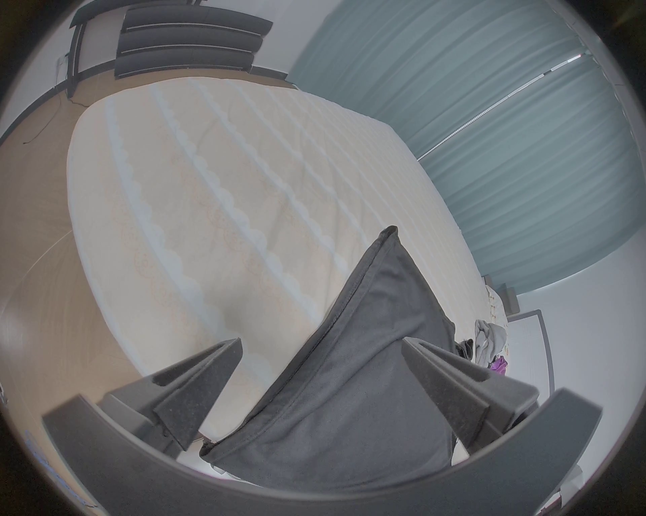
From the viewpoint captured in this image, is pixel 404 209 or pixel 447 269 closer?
pixel 404 209

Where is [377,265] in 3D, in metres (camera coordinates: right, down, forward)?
(0.082, 0.011, 0.253)

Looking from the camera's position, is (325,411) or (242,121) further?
(242,121)

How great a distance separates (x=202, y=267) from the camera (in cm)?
12.9

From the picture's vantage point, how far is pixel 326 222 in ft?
0.75

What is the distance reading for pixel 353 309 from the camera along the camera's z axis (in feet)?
0.65

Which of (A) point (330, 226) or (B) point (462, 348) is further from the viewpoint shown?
(B) point (462, 348)

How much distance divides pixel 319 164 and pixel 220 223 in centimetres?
19.6

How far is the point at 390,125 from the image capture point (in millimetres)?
1186

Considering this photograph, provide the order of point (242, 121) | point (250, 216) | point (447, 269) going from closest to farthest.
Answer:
point (250, 216), point (242, 121), point (447, 269)

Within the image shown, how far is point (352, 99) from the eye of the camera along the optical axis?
1219mm

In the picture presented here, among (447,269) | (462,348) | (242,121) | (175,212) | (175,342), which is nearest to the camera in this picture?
(175,342)

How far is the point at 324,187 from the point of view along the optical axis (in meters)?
0.26

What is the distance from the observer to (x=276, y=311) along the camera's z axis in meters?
0.15

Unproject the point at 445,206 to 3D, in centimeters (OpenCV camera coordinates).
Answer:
(81.5, -34.2, 97.8)

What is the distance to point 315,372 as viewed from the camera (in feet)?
0.47

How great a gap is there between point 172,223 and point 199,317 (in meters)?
0.09

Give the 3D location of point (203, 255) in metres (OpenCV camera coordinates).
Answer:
(-0.103, -0.002, 0.132)

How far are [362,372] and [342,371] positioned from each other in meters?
0.03

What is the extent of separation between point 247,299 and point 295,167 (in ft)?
0.64

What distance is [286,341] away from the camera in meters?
0.15

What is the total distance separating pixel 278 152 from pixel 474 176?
1.58m

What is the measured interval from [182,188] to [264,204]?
0.09 meters
